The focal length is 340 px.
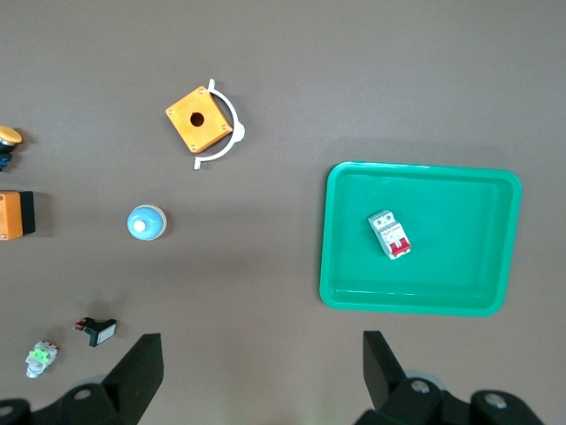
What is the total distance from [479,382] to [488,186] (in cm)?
38.2

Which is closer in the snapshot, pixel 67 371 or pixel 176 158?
pixel 176 158

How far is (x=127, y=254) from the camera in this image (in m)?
0.628

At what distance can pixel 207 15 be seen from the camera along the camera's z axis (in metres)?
0.560

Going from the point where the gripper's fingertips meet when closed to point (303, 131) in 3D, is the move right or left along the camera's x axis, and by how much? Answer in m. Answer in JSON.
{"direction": "right", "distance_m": 0.043}

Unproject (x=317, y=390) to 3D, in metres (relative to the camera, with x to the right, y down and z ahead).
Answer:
(0.063, 0.348, 0.669)

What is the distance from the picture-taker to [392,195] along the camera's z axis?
60.4 centimetres

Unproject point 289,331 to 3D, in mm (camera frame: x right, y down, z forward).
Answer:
(9, 223, 650)

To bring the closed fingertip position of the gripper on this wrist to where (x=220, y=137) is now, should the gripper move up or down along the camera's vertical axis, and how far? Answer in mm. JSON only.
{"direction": "up", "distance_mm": 183}

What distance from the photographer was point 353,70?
57.2 centimetres

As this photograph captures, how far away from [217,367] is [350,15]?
678mm

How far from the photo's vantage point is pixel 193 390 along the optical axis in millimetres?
672

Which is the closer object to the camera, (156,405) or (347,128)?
(347,128)

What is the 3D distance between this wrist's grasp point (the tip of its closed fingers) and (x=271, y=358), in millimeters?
541

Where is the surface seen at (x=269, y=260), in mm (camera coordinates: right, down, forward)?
(-29, 86, 628)

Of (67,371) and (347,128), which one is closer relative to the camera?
(347,128)

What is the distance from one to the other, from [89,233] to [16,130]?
0.708ft

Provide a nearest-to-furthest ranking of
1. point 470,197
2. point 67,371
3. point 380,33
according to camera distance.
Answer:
point 380,33 < point 470,197 < point 67,371

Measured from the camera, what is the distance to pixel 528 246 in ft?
2.023

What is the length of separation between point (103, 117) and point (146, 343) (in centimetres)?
56.7

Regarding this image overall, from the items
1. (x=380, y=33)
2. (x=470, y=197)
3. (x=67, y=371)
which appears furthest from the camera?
(x=67, y=371)

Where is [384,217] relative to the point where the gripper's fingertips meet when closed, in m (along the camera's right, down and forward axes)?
(0.176, -0.054, 0.405)

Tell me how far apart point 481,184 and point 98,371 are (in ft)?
2.631

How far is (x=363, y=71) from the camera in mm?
572

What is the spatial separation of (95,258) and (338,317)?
0.466 meters

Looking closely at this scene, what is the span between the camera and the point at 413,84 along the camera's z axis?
57.4 centimetres

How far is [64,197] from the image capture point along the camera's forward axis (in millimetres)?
613
